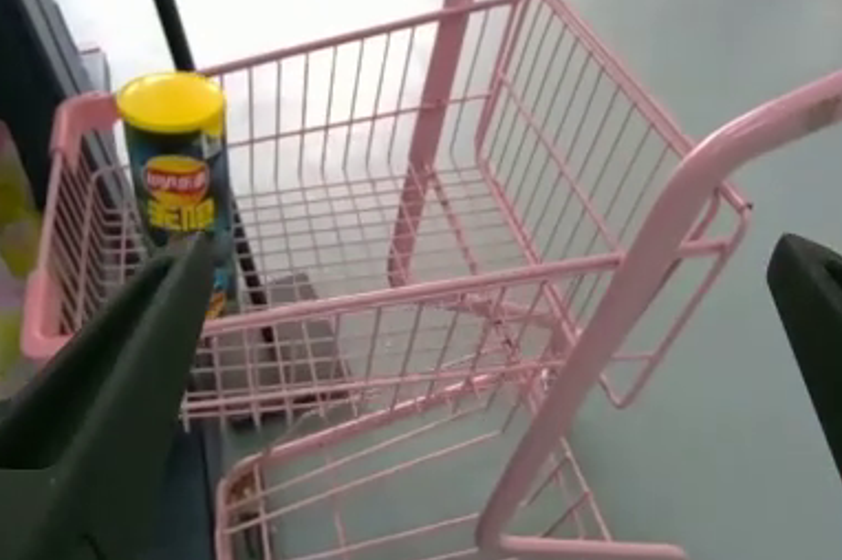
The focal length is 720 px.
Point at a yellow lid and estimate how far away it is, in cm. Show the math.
Position in the image: (166, 100)
Endpoints: (117, 103), (223, 103)
Size in pixels = 223 - 117 = 106 px
Physical size ≈ 6.6 cm
Distance = focal length * physical size / size in pixels = 720 * 6.6 / 106 = 44.8 cm
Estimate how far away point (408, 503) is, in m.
1.10
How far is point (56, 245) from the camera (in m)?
0.53
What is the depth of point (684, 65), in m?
2.11
